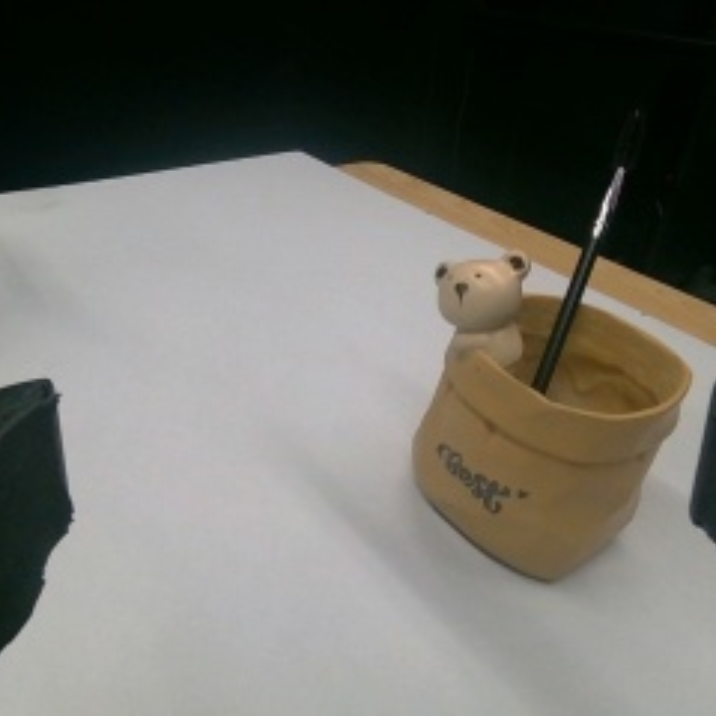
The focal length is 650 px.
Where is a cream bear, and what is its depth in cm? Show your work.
Position in the image: (478, 302)
Endpoints: (483, 261), (483, 350)
Size in the image = 350 − 261 = 89 px
Physical size ≈ 2.9 cm
Depth = focal length × physical size ÷ size in the image = 650 × 2.9 ÷ 89 = 21.2 cm
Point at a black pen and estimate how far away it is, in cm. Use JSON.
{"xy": [586, 267], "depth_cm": 20.7}
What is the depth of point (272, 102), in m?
1.011
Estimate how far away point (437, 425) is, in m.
0.242
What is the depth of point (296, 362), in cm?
34.6
